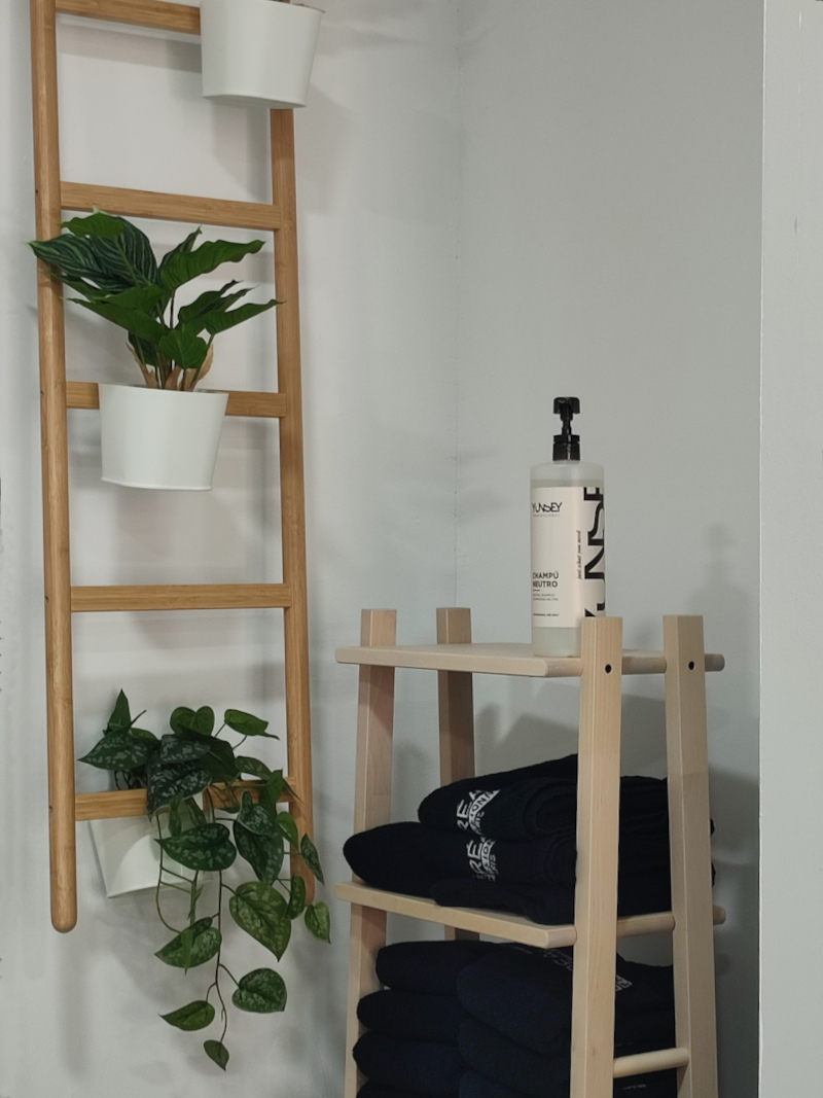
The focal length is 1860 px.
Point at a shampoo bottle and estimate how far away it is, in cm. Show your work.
Location: (566, 541)
Opposite edges: (562, 653), (571, 396)
Span in the image = √((571 − 562)² + (653 − 396)²) = 257 px
Real span ≈ 27.0 cm
Depth = focal length × real span ÷ span in the image = 1860 × 27.0 ÷ 257 = 195.4 cm
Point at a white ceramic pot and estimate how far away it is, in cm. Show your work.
Location: (160, 436)
Opposite edges: (100, 430), (218, 441)
Span in the image = √((218 − 100)² + (441 − 430)²) = 119 px
Real span ≈ 13.9 cm
Depth = focal length × real span ÷ span in the image = 1860 × 13.9 ÷ 119 = 217.3 cm
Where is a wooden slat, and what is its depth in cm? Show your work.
Location: (291, 473)
Opposite edges: (280, 111), (308, 896)
Span in the image = √((308 − 280)² + (896 − 111)²) = 785 px
Real span ≈ 100.7 cm
Depth = focal length × real span ÷ span in the image = 1860 × 100.7 ÷ 785 = 238.6 cm
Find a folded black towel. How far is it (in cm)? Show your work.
Location: (481, 858)
Opposite edges: (344, 854), (669, 861)
Span in the image = √((669 − 344)² + (861 − 854)²) = 325 px
Real span ≈ 35.5 cm
Depth = focal length × real span ÷ span in the image = 1860 × 35.5 ÷ 325 = 203.2 cm
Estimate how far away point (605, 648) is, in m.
1.905
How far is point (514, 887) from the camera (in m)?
1.955
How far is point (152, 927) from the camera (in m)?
2.366
